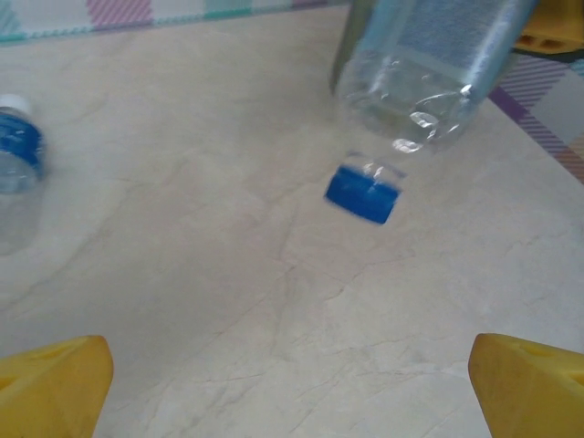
After img = np.flipud(img), which side of the bottle located at (21, 137) is the blue cap located at (370, 198) on, right or left?
=> Right
Suppose you skip the blue cap located at (370, 198) except when it is nearer the camera than the bottle located at (21, 137). Do you skip the blue cap located at (370, 198)?
=> No
Which way, right or left in the image, would the bottle located at (21, 137) be shoved if the blue cap located at (370, 198) were pushed straight into it?
=> Left
